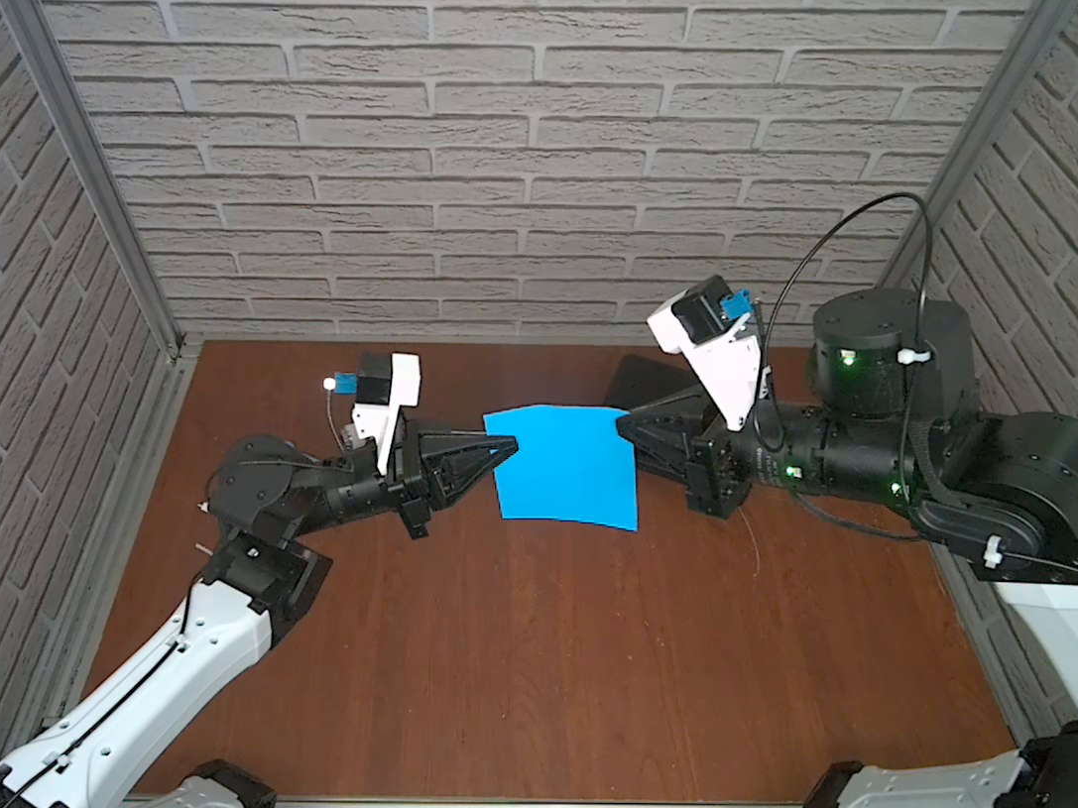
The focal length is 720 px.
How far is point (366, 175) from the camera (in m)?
1.026
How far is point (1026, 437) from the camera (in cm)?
37.1
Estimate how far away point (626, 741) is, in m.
0.832
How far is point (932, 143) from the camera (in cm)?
98.5
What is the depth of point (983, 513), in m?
0.353
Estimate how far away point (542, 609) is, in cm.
93.7
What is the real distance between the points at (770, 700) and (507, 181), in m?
0.767
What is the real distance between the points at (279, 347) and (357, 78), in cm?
48.0
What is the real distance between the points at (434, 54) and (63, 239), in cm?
54.6
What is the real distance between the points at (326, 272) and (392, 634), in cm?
58.1
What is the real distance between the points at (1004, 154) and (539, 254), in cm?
62.6
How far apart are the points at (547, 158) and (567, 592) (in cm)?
59.7
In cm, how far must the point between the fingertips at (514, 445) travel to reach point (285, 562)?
20.6
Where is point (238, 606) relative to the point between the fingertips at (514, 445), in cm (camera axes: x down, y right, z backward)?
11.7, -20.7, 5.4
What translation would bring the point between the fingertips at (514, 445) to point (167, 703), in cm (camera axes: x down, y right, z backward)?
16.3, -23.3, 11.8
